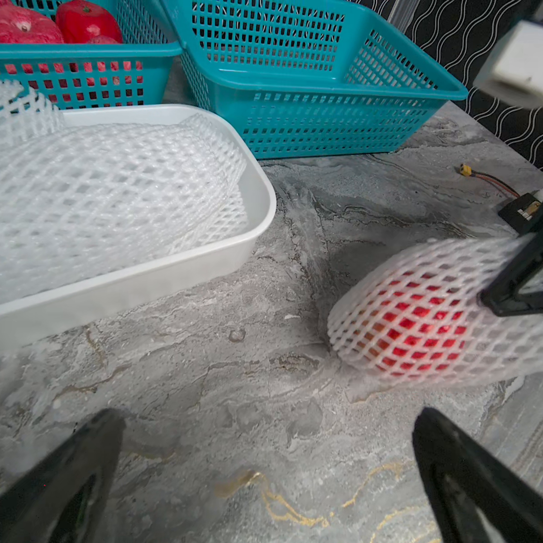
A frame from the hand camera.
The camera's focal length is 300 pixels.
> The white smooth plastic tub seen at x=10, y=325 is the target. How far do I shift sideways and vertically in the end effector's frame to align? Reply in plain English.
The gripper should go 5.7 inches left and 0.8 inches down.
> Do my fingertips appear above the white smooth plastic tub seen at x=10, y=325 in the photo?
No.
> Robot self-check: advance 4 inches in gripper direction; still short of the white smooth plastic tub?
No
